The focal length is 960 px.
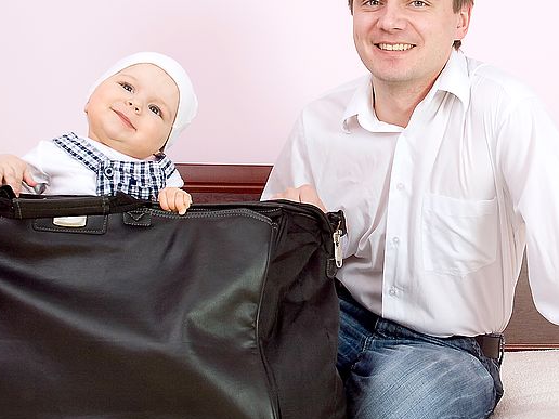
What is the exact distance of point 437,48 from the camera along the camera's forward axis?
5.33 ft

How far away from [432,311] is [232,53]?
0.96m

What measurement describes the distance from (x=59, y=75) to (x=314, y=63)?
605 millimetres

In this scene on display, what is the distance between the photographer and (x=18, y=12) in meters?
2.32

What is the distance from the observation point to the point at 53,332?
130cm

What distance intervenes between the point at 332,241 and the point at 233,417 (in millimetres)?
303

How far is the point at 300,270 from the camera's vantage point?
135 centimetres

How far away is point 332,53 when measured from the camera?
7.60ft

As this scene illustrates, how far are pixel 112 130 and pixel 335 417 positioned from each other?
0.58m

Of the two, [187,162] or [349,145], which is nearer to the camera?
[349,145]

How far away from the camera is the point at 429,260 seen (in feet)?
5.36

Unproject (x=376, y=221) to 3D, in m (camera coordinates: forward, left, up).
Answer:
(1.71, -0.17, -0.02)

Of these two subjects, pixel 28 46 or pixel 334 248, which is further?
pixel 28 46

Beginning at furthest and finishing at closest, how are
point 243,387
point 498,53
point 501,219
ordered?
point 498,53, point 501,219, point 243,387

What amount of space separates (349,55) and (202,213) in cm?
113

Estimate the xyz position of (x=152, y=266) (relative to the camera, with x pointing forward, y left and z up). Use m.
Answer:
(1.29, 0.17, -0.08)

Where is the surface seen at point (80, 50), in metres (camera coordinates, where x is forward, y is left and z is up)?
(2.32, 0.47, 0.38)

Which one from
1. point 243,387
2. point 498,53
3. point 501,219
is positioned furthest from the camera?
point 498,53

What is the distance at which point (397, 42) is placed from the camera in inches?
63.9

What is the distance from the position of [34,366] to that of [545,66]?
151 centimetres

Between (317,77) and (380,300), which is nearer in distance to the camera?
(380,300)

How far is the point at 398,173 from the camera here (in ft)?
5.40

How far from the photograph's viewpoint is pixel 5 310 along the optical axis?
4.38 ft
